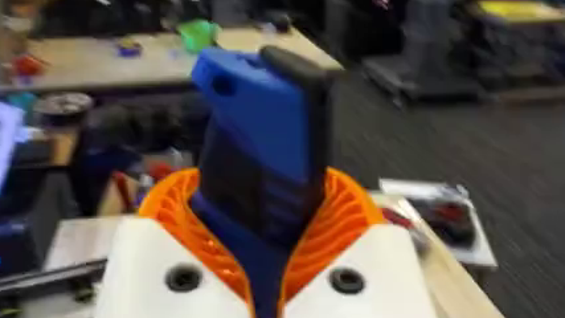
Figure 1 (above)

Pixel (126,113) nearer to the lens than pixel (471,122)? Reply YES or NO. YES
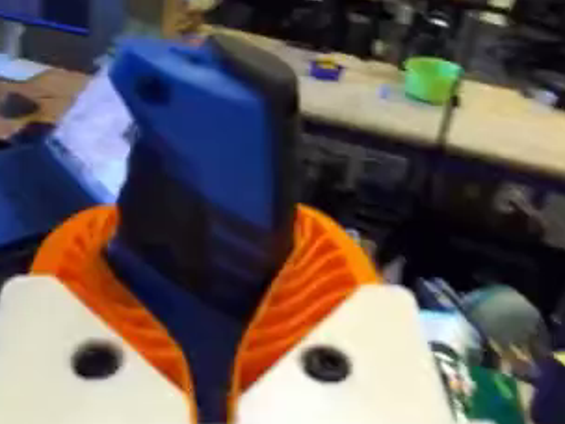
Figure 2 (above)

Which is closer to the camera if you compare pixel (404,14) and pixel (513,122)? pixel (513,122)
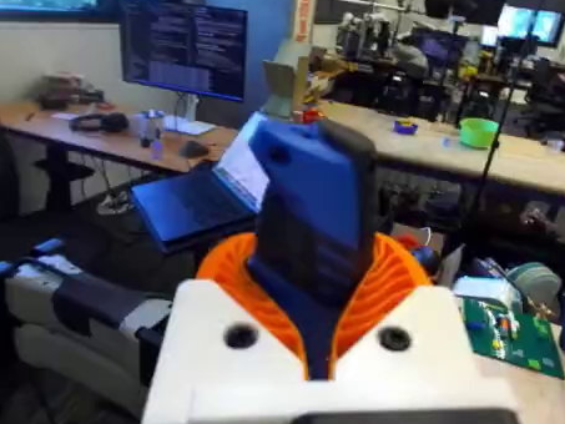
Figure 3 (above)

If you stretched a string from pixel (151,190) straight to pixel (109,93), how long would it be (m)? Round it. 1.9m
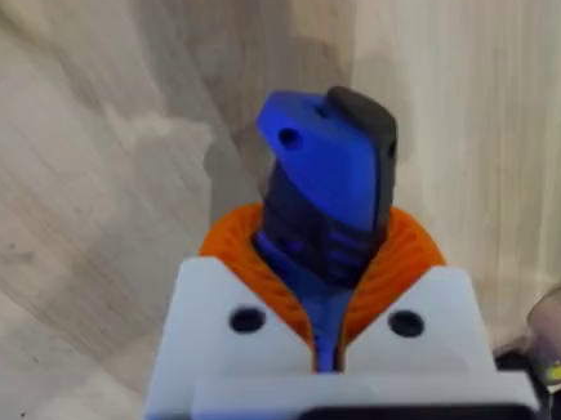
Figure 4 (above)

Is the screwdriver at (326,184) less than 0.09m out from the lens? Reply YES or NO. NO
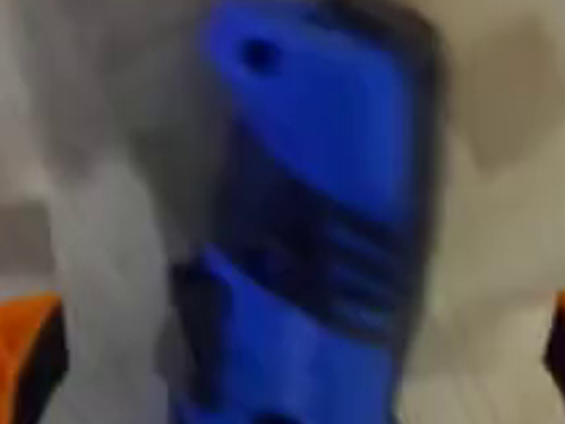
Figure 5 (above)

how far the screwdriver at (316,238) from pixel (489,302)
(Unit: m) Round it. 0.1m
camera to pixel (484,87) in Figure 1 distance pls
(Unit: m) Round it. 3.9m
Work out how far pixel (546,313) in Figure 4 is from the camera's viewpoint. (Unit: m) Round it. 0.4m
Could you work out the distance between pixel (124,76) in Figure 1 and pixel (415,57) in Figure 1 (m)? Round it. 2.6m
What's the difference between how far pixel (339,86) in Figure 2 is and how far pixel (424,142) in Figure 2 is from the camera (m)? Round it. 0.4m
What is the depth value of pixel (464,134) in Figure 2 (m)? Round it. 2.3m
